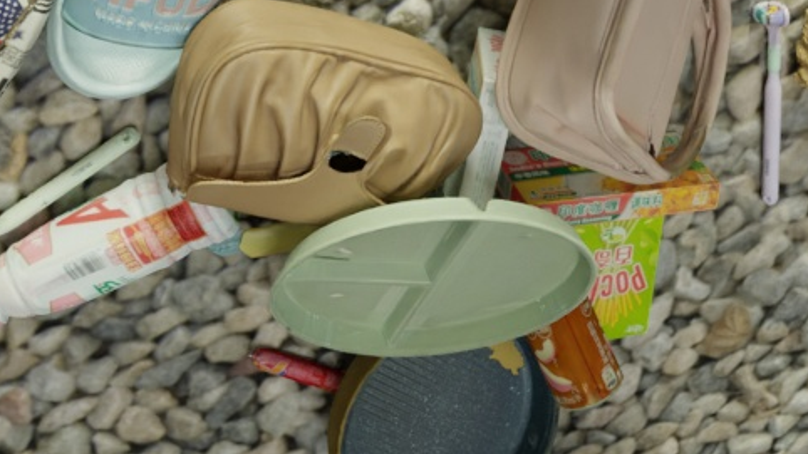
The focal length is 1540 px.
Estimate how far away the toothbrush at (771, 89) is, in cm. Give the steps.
Opposite edges: (770, 0), (770, 205)
Physical size across the view ≈ 16.1 cm
Size in pixels = 205 − 0 = 205 px
Depth = focal length × physical size ÷ size in pixels = 1540 × 16.1 ÷ 205 = 120.9 cm
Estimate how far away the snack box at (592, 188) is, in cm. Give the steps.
Opposite edges: (504, 174), (719, 199)
Physical size across the view ≈ 16.3 cm
Size in pixels = √((719 − 504)² + (199 − 174)²) = 216 px
Depth = focal length × physical size ÷ size in pixels = 1540 × 16.3 ÷ 216 = 116.2 cm
